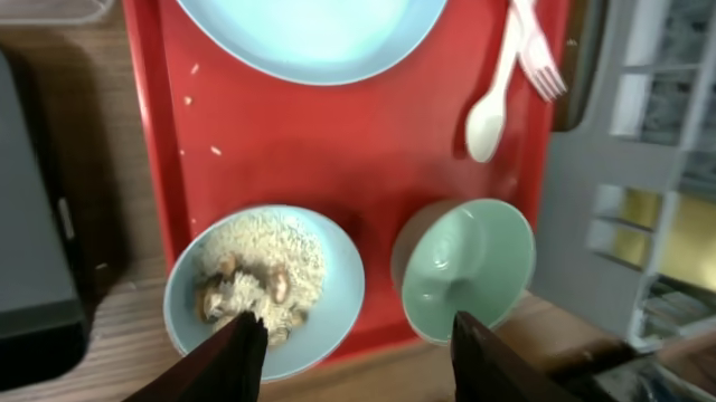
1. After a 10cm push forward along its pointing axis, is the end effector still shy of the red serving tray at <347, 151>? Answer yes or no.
yes
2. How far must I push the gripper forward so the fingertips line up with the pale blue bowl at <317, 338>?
approx. 11.2cm
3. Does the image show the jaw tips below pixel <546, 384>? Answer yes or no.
no
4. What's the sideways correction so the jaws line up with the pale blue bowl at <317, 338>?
2.8cm to the left
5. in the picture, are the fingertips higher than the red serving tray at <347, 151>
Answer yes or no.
no
